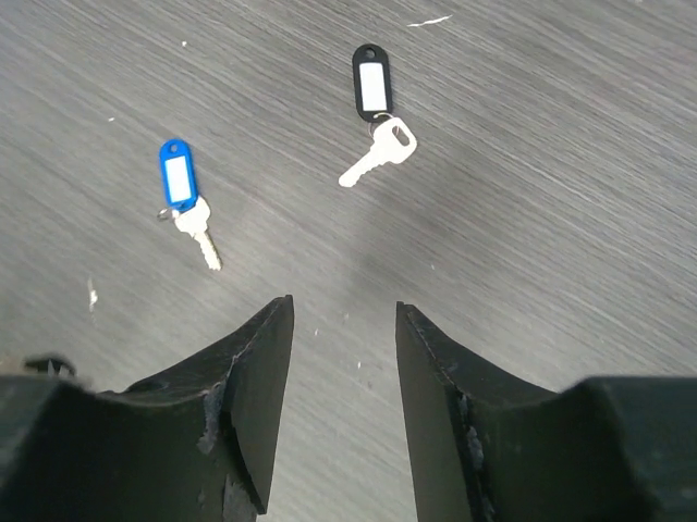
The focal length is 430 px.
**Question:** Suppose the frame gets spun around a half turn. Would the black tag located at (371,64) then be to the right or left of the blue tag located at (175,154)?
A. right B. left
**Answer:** B.

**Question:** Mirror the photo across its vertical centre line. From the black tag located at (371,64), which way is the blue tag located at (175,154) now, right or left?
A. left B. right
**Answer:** B.

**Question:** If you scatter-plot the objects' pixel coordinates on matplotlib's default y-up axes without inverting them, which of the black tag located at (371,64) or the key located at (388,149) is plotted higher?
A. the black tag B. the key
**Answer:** B.

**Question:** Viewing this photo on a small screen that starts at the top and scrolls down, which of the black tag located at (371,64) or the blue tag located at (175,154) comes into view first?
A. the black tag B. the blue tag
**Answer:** A.

